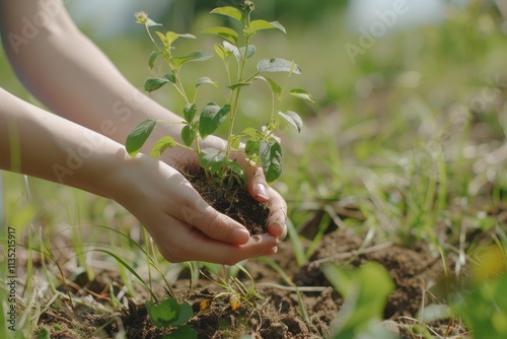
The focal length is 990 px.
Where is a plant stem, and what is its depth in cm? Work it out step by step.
Pixel: (238, 88)
Edges: (226, 157), (249, 13)
Apparent span = √((249 − 226)² + (157 − 13)²) = 146 px
True span ≈ 13.5 cm
Distance = focal length × true span / apparent span = 990 × 13.5 / 146 = 91.5 cm
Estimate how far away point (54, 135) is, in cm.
83.4
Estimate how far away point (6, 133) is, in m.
0.824
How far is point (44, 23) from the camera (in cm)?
103.2
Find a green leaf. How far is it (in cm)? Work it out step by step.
Pixel: (271, 159)
Edges: (270, 139), (273, 181)
Apparent span = √((273 − 270)² + (181 − 139)²) = 42 px
True span ≈ 3.5 cm
Distance = focal length × true span / apparent span = 990 × 3.5 / 42 = 82.5 cm
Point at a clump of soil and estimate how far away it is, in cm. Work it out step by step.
Pixel: (229, 199)
Edges: (184, 167), (267, 229)
Apparent span = √((267 − 184)² + (229 − 167)²) = 104 px
True span ≈ 9.4 cm
Distance = focal length × true span / apparent span = 990 × 9.4 / 104 = 89.5 cm
